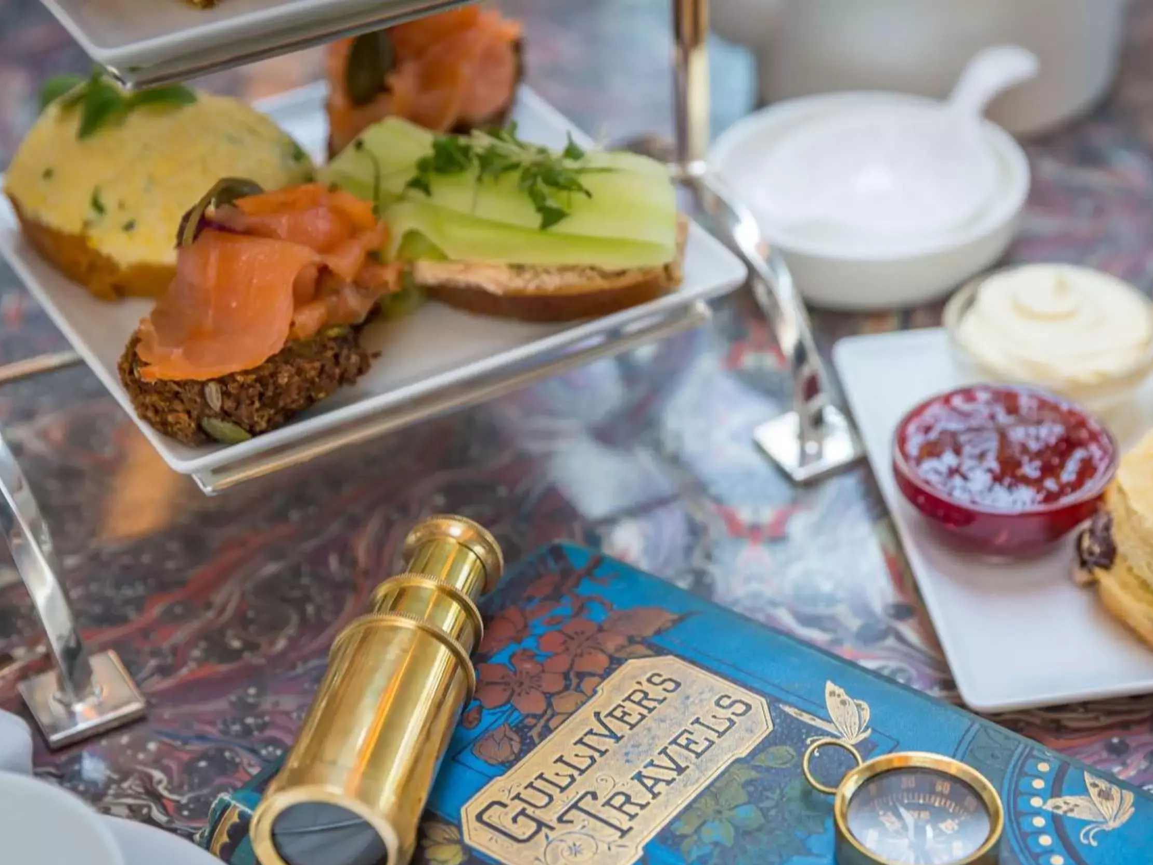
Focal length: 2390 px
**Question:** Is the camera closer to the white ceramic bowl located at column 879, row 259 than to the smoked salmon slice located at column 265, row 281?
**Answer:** no

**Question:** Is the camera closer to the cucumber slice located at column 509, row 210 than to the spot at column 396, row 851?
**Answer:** no

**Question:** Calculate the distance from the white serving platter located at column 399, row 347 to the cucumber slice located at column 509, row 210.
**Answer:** 1.8 in

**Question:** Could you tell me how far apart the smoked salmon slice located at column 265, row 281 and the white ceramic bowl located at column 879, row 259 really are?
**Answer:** 8.1 in

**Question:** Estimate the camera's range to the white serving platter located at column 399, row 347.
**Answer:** 24.6 in

